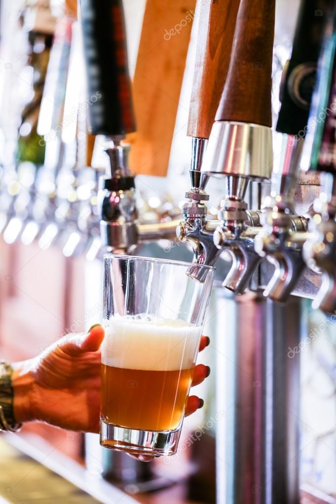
What's the biggest dimension of the glass of beer at pixel (149, 351) in mm? -> about 149 mm
Depth to the glass of beer at pixel (149, 351), please. In mm, please. -> about 761 mm
